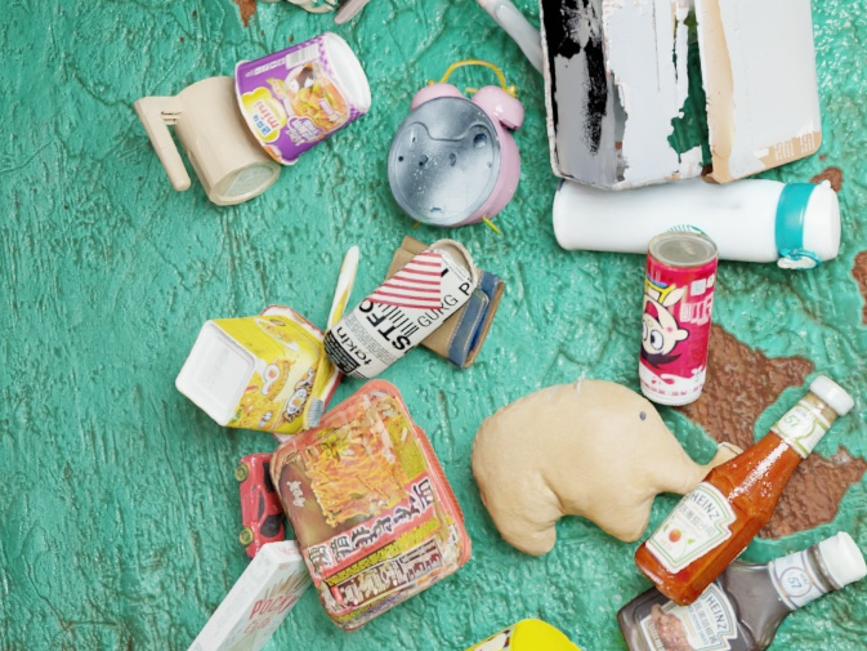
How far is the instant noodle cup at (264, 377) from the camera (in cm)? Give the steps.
Edge pixels: (178, 374), (335, 374)
Actual size across the line of sight: about 15.0 cm
Size in the image = 335 - 178 = 157 px
Focal length: about 1180 px
Depth = focal length * actual size / size in the image = 1180 * 15.0 / 157 = 112.7 cm
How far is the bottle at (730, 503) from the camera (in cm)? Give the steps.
Edge pixels: (843, 389), (655, 585)
Actual size across the line of sight: about 20.9 cm
Size in the image = sqrt((843 - 655)^2 + (585 - 389)^2) = 272 px
Depth = focal length * actual size / size in the image = 1180 * 20.9 / 272 = 90.7 cm
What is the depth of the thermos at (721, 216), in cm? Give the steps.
Edge pixels: (552, 216), (841, 227)
Actual size across the line of sight: about 23.2 cm
Size in the image = sqrt((841 - 552)^2 + (227 - 216)^2) = 289 px
Depth = focal length * actual size / size in the image = 1180 * 23.2 / 289 = 94.7 cm
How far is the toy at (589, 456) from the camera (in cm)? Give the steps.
Edge pixels: (471, 451), (741, 451)
Actual size across the line of sight: about 22.3 cm
Size in the image = 741 - 471 = 270 px
Depth = focal length * actual size / size in the image = 1180 * 22.3 / 270 = 97.5 cm
